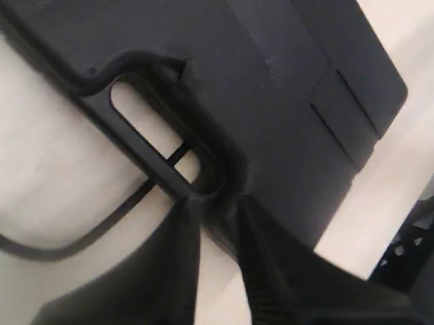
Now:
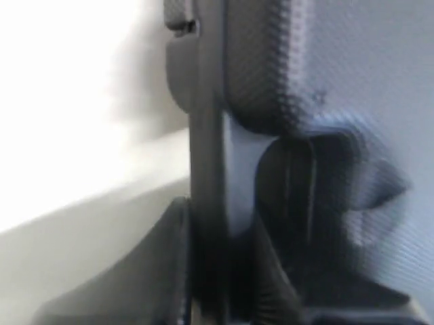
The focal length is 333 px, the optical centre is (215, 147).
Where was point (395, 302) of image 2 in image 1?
on the gripper
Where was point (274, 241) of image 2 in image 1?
on the gripper
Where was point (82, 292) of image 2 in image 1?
on the gripper
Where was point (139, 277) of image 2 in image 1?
on the gripper
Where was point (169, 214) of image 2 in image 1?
on the gripper
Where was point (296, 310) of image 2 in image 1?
on the gripper
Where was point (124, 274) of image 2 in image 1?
on the gripper
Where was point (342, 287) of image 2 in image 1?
on the gripper
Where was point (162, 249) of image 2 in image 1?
on the gripper
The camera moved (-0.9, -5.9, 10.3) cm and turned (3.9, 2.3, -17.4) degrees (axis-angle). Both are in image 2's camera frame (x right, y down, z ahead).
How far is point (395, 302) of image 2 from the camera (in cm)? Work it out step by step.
Match in image 1: it moves with the camera, so can't triangulate
Depth ≈ 5.3 cm
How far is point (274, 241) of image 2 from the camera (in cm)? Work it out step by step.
Match in image 1: it moves with the camera, so can't triangulate
Depth ≈ 8.3 cm
